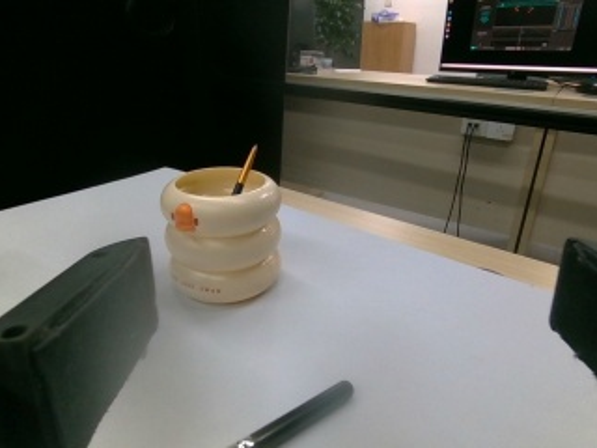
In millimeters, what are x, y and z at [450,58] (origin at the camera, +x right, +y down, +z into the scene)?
(632, -686, 1648)

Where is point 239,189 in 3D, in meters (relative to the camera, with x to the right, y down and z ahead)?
(-0.054, -0.032, 0.377)

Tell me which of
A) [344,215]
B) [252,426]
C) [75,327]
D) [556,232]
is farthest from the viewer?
[556,232]

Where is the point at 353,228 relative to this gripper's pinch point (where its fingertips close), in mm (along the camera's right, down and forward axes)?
(55, -1, 388)

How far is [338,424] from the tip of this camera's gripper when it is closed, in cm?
17.8

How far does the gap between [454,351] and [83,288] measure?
0.291 metres

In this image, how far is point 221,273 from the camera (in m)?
0.342

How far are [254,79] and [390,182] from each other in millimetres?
659

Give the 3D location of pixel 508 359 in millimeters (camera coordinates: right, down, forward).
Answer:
(156, 101, 294)

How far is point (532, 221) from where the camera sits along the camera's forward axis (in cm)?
137.8

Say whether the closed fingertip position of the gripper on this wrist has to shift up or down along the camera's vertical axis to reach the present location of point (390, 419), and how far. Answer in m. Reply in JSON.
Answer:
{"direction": "down", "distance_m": 0.115}

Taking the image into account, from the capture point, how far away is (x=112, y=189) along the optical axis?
623mm

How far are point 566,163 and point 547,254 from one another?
1.104ft

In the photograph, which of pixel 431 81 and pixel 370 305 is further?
pixel 431 81

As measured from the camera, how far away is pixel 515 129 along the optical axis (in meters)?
1.298

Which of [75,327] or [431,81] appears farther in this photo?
[431,81]

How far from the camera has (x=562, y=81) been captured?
4.793 feet

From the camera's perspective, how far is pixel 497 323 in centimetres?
33.1

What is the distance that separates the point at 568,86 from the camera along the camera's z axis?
55.16 inches

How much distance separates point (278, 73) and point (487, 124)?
737 millimetres

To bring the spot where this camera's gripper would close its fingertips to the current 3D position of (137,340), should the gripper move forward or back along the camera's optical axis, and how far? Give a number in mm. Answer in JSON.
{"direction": "back", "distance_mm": 30}

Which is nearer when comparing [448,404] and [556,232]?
[448,404]

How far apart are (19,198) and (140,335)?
1.226m

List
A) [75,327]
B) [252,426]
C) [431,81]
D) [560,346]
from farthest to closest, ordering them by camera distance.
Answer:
1. [431,81]
2. [560,346]
3. [252,426]
4. [75,327]

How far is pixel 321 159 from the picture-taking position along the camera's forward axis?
5.914ft

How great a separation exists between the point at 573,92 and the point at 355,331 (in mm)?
1407

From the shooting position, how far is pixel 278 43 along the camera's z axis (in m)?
1.391
